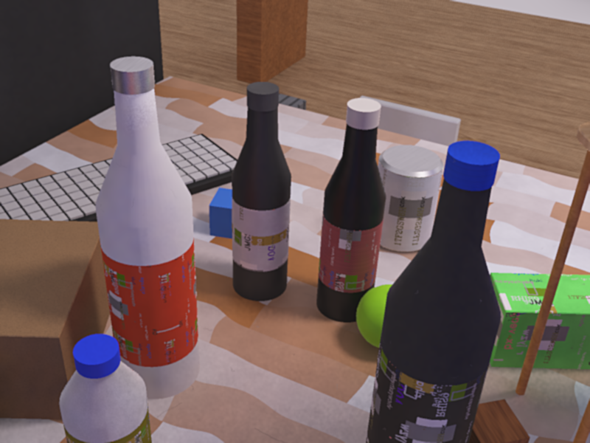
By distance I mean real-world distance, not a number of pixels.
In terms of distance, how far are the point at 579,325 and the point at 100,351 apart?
436 mm

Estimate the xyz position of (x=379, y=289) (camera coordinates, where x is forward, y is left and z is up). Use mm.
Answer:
(688, -82, -67)

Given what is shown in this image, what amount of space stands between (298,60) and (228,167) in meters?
2.901

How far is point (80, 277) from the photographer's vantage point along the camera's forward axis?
2.043ft

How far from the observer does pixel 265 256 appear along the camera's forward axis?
725 millimetres

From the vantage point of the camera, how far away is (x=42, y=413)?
60.7 cm

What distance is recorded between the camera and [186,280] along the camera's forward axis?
58.7 cm

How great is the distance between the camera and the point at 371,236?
26.76 inches

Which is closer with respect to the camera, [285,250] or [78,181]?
[285,250]

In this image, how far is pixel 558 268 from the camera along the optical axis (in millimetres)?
577

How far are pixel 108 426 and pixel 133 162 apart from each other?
189mm

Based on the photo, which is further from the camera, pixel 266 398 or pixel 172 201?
pixel 266 398

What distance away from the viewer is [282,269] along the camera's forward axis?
74.8 centimetres

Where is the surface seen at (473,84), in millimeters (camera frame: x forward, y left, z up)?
(3590, -911, 697)

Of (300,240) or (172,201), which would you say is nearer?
(172,201)

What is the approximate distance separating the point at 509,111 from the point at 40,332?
308.2cm

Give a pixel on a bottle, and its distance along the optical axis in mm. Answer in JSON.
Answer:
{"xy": [261, 201], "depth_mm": 688}

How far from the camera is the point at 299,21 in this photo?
363.4cm
